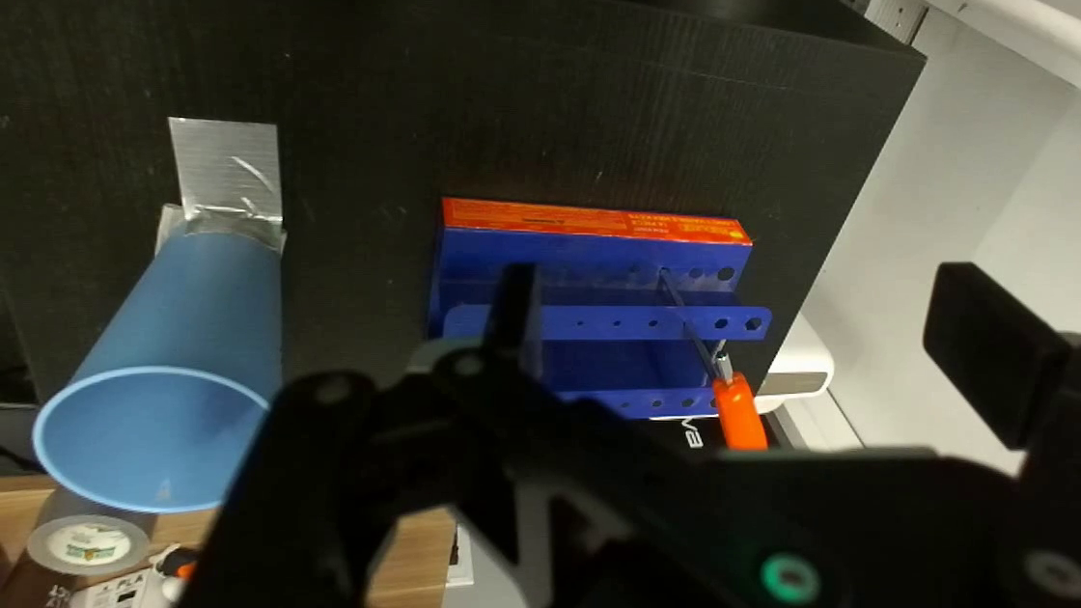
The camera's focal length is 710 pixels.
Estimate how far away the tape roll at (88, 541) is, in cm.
72.9
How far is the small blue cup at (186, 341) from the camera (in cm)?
30.2
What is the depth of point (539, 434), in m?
0.09
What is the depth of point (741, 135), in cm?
39.1
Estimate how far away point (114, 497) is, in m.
0.29
